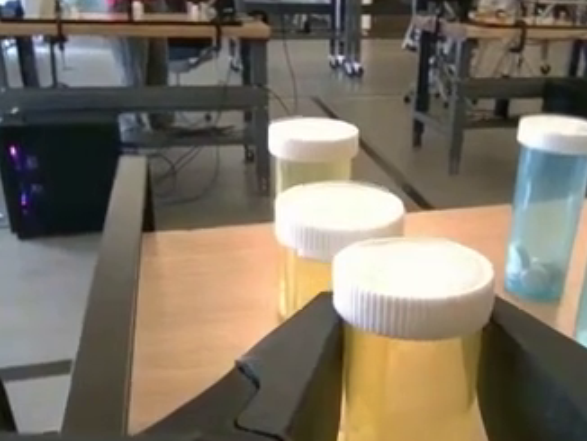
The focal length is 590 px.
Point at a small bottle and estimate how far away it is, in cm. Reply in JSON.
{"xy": [559, 137], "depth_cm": 19.0}
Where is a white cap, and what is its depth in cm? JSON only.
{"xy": [415, 285], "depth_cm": 9.2}
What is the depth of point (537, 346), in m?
0.082
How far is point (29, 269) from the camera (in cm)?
220.5
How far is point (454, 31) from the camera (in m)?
3.232
